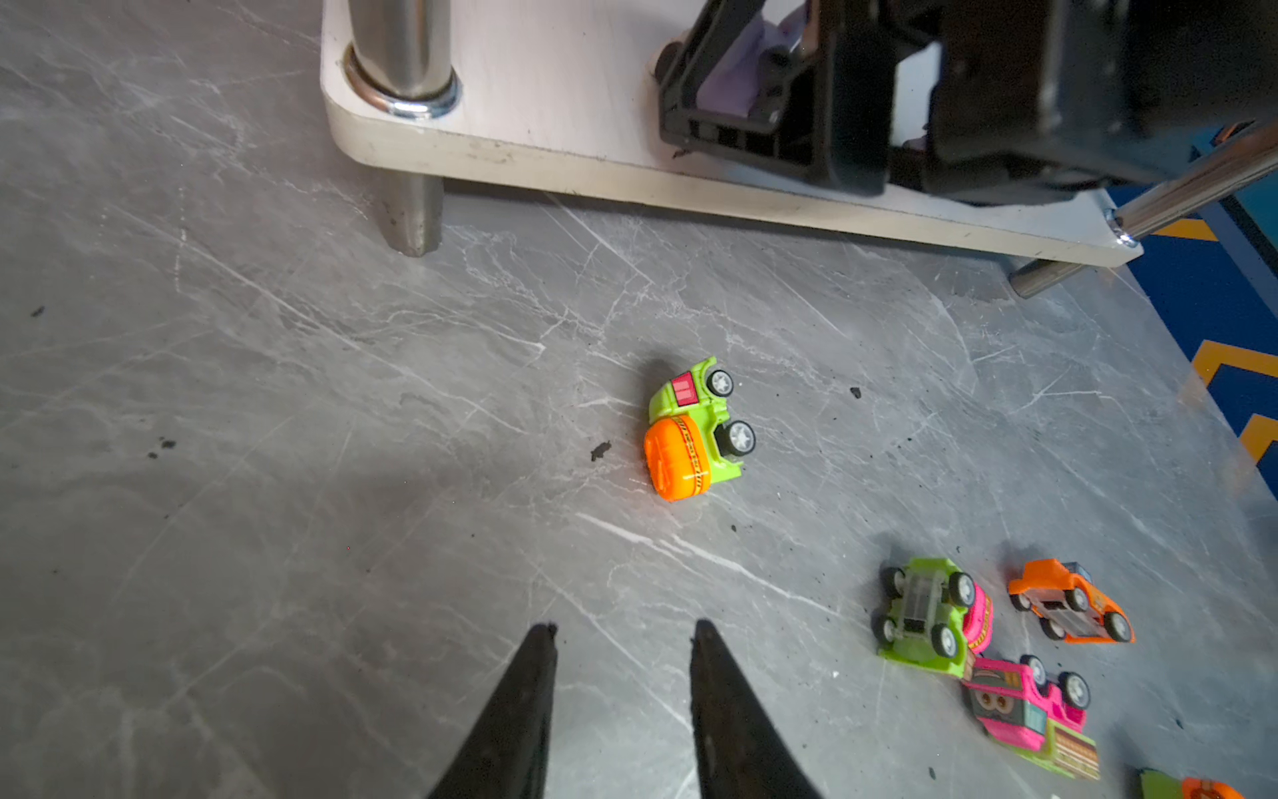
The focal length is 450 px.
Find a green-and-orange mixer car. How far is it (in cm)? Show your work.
Position in the image: (694, 434)
Endpoints: (644, 450), (729, 416)
Apparent size = √((729 − 644)² + (450 − 416)²) = 92 px
Physical size ≈ 3.6 cm
Depth = focal length × physical size / apparent size = 450 × 3.6 / 92 = 17.6 cm
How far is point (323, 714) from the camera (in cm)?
12.5
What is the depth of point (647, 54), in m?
0.18
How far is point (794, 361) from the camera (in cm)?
24.3
